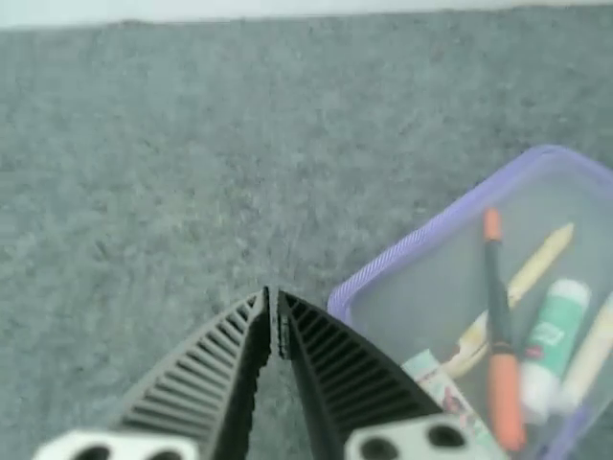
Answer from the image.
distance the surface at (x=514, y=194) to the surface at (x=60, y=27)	43.8 centimetres
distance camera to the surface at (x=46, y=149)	31.9 centimetres
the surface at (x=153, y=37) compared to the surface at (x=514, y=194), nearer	the surface at (x=514, y=194)
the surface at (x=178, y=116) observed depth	34.7 centimetres
